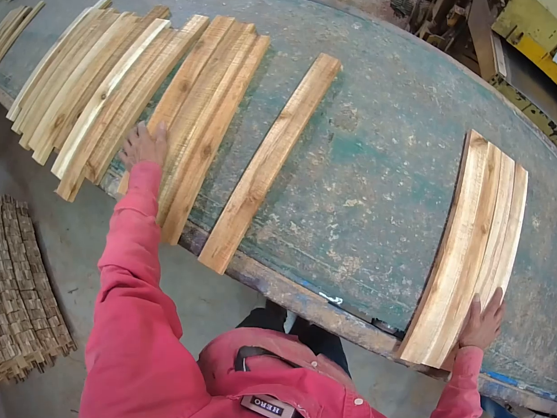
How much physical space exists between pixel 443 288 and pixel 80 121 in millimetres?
907

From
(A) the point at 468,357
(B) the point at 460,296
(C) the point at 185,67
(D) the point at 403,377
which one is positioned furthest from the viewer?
(D) the point at 403,377

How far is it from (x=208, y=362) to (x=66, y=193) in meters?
0.49

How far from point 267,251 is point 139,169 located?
0.28m

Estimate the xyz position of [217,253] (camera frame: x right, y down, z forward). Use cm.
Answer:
(-10.9, 8.1, 48.6)

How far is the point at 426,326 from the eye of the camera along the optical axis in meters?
0.45

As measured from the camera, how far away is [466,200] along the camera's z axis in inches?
19.22

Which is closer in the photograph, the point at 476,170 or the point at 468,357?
the point at 468,357

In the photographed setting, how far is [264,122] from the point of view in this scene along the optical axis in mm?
550

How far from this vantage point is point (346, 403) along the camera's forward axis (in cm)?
28.9

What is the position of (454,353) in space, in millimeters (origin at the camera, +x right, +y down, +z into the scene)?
(374, 300, 434)

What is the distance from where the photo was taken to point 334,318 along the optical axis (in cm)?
49.0

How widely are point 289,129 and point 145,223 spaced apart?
0.31 metres

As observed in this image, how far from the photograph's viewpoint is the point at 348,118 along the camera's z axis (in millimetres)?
552

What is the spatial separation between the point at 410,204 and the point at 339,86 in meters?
0.30

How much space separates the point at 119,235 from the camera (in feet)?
1.14

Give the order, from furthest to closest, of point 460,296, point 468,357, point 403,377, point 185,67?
point 403,377 > point 185,67 > point 460,296 > point 468,357

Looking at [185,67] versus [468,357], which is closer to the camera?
[468,357]

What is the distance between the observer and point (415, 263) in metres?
0.50

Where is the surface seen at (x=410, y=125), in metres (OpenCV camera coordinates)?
(0.296, -0.184, 0.548)

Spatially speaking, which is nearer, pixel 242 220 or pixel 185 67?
pixel 242 220

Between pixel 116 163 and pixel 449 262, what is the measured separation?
2.441 ft

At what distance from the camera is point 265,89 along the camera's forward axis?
0.57 m
